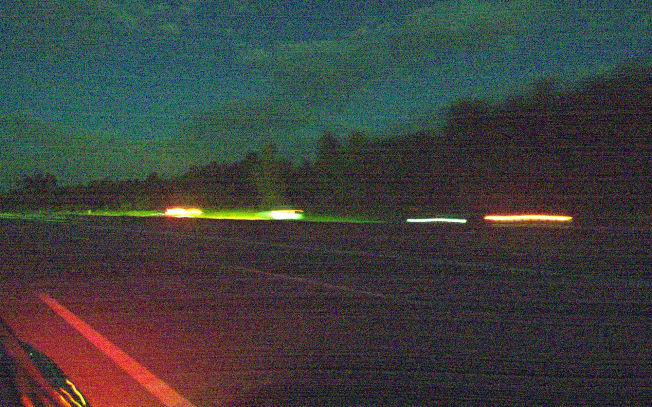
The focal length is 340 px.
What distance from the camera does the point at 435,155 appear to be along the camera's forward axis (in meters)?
32.0

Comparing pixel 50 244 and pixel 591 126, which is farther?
pixel 591 126

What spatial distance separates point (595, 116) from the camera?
23.8 m

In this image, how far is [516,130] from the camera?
2790 centimetres

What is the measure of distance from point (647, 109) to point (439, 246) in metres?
23.7

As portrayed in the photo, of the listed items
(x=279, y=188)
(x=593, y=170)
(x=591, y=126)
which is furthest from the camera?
(x=279, y=188)

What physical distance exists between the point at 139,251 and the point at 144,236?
23.0ft

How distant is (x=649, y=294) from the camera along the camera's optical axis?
5364mm

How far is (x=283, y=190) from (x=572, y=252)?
46860 mm

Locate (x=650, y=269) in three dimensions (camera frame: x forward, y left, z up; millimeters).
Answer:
(6832, -6635, -1309)

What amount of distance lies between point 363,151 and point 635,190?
79.4ft

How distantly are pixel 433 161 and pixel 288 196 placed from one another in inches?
1208

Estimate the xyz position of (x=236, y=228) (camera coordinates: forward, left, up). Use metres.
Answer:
(16.57, 4.11, -1.23)

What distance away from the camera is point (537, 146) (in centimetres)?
3139

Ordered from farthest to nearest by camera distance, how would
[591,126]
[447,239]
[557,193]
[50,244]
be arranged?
[557,193]
[591,126]
[50,244]
[447,239]

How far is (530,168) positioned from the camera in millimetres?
27318

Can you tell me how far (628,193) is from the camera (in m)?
23.7

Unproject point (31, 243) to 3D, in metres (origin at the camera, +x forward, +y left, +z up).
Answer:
(15.86, 13.56, -1.85)

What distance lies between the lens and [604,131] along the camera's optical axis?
22.9 metres

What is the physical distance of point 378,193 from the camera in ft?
122

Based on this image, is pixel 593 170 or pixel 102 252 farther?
pixel 593 170

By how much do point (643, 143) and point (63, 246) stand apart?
118 ft

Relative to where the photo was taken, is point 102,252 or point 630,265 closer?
point 630,265
